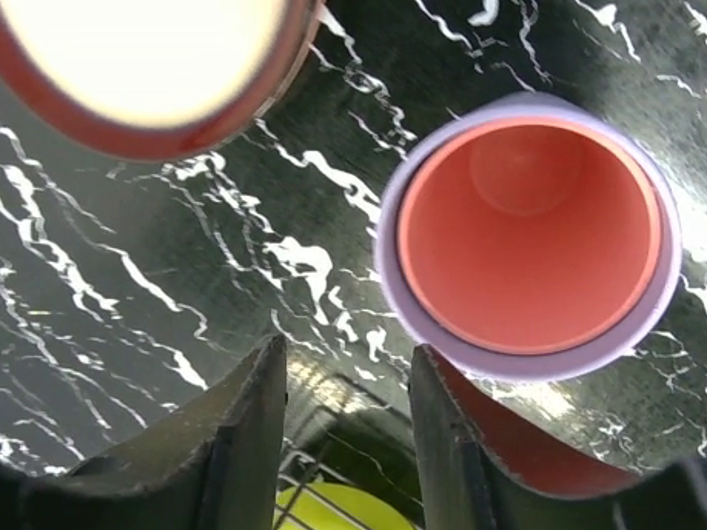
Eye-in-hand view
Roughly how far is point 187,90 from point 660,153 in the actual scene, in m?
~0.230 m
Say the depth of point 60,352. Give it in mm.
~431 mm
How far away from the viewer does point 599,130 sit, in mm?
~162 mm
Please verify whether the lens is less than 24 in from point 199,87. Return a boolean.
true
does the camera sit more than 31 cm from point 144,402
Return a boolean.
true
